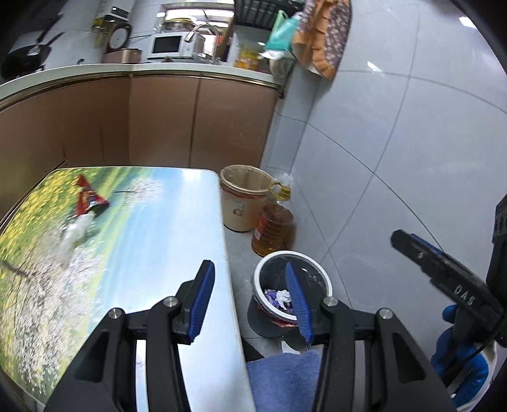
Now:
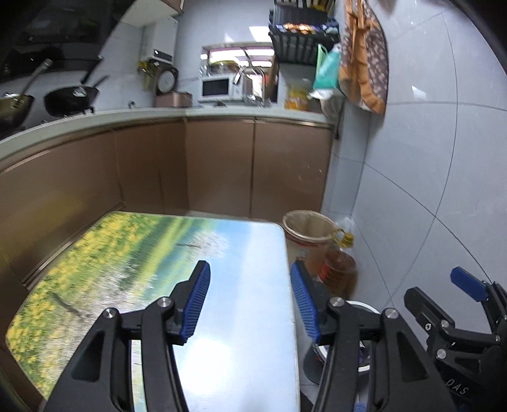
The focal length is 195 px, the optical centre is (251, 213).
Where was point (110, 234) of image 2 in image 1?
[52, 190]
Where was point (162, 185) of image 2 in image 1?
[104, 141]
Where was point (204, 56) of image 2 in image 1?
[161, 14]
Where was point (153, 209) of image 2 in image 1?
[94, 164]
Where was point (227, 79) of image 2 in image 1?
[179, 36]
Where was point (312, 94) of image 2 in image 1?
[263, 54]
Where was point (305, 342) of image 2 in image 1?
[247, 293]
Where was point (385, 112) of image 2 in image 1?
[334, 78]
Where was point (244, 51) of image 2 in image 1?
[203, 11]
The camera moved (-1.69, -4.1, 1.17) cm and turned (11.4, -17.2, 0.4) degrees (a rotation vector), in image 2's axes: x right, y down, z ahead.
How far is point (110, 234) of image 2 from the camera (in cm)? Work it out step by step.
Match in image 1: (52, 190)
Lens distortion: too large to triangulate
Depth by eye ≈ 44.8 cm
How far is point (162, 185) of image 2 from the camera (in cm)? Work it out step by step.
Match in image 1: (104, 141)
Lens distortion: too large to triangulate
Depth by eye ≈ 100.1 cm
